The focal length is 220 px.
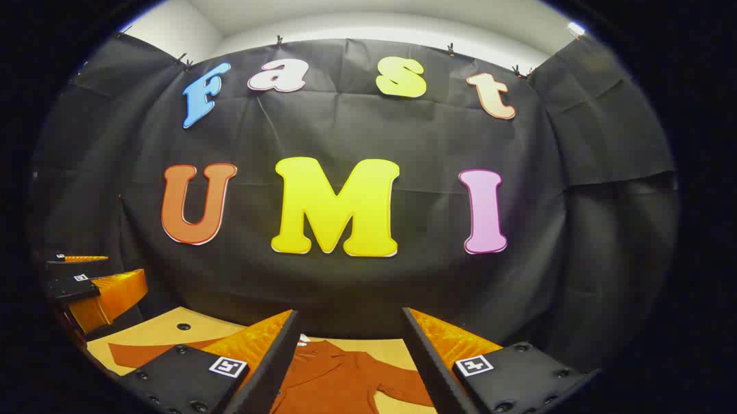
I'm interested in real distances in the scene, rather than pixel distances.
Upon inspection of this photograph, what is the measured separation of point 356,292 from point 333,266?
11.1 cm

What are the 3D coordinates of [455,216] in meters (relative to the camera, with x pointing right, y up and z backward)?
(0.270, -0.031, -0.639)

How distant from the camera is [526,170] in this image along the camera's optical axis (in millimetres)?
687

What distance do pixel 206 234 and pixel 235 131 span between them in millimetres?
390

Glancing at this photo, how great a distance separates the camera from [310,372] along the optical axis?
0.376 meters

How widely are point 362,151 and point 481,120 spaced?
0.514 metres

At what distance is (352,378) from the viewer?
0.362 m

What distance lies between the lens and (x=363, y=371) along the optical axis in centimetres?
40.6

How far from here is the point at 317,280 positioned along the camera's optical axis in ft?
1.863

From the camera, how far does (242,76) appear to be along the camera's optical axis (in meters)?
0.596

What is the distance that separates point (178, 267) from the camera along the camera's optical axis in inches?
19.89

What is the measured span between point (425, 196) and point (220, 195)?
62.0 centimetres

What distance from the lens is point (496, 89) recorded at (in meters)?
0.754

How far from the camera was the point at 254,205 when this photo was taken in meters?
0.576

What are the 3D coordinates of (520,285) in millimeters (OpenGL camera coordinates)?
(574, -318, -622)

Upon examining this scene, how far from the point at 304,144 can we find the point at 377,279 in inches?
19.70

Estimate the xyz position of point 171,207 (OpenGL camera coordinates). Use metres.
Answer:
(-0.630, 0.009, -0.496)

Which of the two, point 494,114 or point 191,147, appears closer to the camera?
point 191,147

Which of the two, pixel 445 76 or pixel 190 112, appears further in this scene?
pixel 445 76

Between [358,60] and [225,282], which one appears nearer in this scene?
[225,282]

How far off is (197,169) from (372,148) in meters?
0.564
